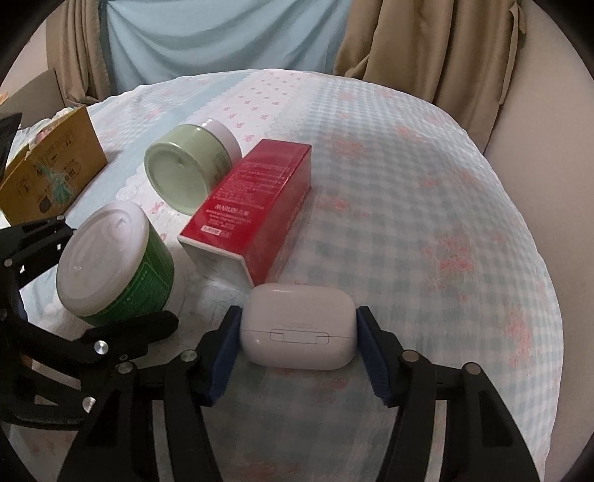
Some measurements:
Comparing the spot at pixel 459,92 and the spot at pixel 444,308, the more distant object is the spot at pixel 459,92.
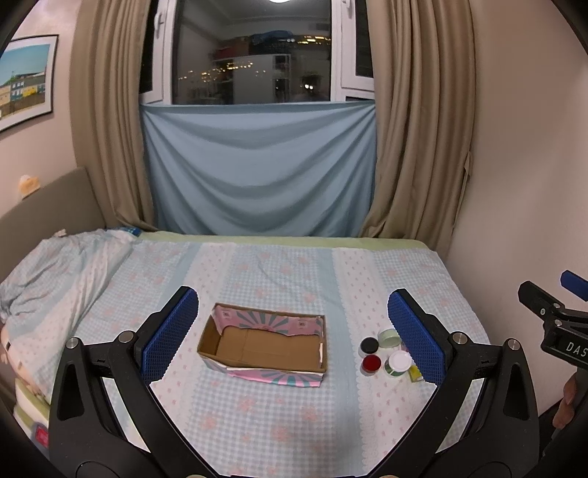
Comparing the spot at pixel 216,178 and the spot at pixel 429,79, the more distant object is the spot at pixel 216,178.
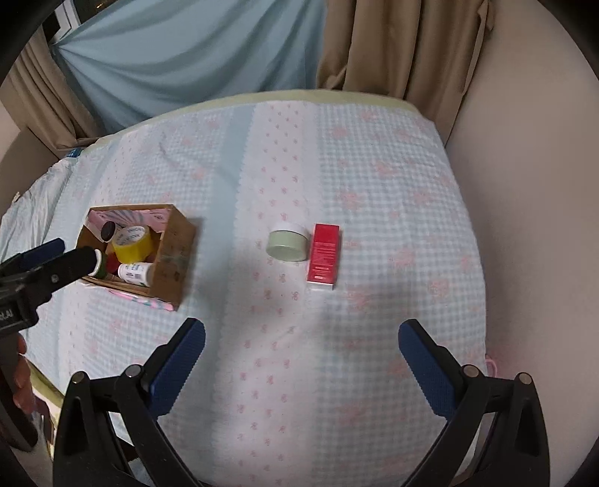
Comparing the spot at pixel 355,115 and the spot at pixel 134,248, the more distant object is the spot at pixel 355,115.
